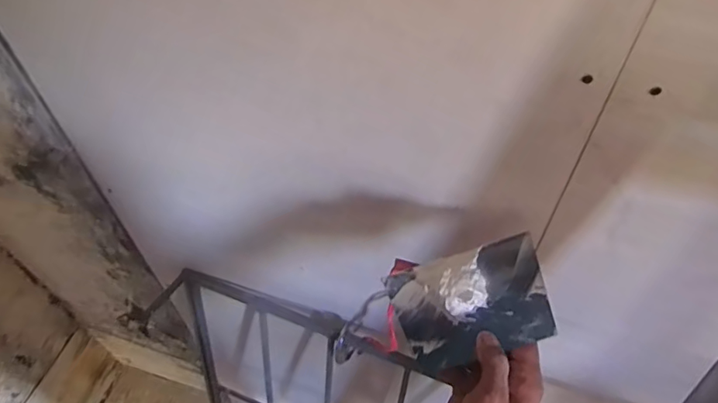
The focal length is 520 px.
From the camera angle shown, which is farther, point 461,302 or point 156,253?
point 156,253

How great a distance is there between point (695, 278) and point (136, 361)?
1482mm

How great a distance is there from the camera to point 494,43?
38.8 cm

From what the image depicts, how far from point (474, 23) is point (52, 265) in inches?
44.87

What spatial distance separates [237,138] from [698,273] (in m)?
0.50

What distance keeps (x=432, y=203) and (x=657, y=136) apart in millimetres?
216

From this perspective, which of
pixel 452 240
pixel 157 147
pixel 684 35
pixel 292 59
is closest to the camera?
pixel 684 35

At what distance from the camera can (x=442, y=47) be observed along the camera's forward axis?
16.06 inches

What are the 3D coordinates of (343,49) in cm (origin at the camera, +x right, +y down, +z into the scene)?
(-1.2, -12.6, 43.2)

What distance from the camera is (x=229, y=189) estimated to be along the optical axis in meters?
0.69

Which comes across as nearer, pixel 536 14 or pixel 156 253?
pixel 536 14

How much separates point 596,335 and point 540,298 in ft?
0.85

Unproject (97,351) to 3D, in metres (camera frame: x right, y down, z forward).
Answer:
(-0.754, 0.432, 1.504)

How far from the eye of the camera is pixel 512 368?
1.467 ft

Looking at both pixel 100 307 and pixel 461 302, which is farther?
pixel 100 307

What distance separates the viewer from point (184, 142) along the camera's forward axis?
64.1 cm

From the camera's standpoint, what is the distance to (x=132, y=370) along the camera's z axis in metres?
1.59

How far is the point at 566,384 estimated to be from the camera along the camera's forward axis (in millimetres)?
787

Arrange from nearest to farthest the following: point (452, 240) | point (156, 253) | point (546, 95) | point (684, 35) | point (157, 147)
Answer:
point (684, 35)
point (546, 95)
point (452, 240)
point (157, 147)
point (156, 253)

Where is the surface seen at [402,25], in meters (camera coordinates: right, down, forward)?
(0.034, -0.136, 0.404)

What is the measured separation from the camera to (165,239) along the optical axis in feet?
2.74

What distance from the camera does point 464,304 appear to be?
46.8 centimetres

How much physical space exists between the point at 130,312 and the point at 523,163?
645mm
